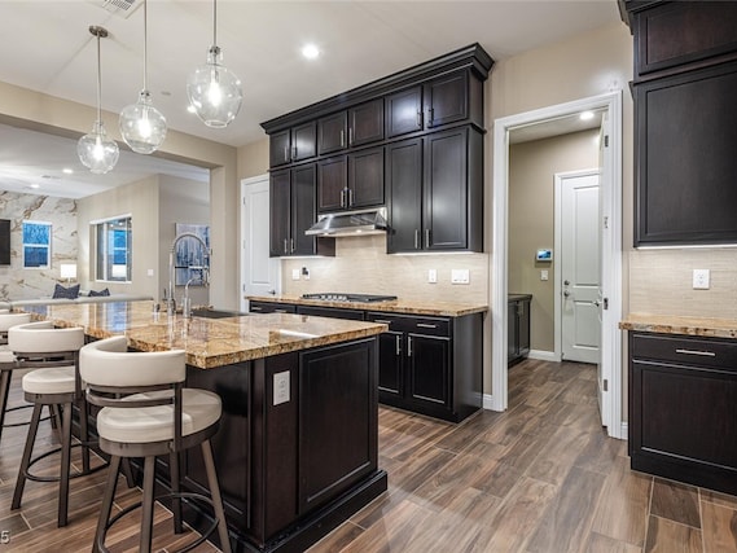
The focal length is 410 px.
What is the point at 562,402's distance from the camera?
3.82 meters

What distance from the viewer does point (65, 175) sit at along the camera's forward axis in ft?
24.8

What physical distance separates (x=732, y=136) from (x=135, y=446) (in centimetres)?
335

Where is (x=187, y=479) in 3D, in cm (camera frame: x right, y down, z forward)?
(-90, 101, 200)

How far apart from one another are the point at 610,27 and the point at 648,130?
1006 mm

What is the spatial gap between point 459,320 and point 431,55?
2240mm

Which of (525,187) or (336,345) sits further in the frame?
(525,187)

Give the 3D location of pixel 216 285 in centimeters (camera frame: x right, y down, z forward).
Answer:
(-225, 13, 597)

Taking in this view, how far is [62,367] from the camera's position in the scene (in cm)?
221

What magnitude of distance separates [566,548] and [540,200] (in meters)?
4.60

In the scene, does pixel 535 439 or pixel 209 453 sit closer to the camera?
pixel 209 453

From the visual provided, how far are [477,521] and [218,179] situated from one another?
17.9 feet

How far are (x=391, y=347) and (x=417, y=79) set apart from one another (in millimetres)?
2393

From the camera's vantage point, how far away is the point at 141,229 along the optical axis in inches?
319

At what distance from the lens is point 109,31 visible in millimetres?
3072

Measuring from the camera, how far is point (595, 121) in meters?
4.79

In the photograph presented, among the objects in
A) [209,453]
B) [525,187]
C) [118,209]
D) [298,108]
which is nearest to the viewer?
[209,453]

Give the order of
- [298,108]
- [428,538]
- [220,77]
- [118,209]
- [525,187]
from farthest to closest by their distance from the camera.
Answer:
[118,209] > [525,187] > [298,108] > [220,77] > [428,538]

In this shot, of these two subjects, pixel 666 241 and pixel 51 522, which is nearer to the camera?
pixel 51 522

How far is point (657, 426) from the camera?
2.43 meters

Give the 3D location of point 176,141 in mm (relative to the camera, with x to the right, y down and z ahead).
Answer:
(-2506, -1759, 5243)

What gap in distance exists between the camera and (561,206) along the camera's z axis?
17.7 feet

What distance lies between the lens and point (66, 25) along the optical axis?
2976mm
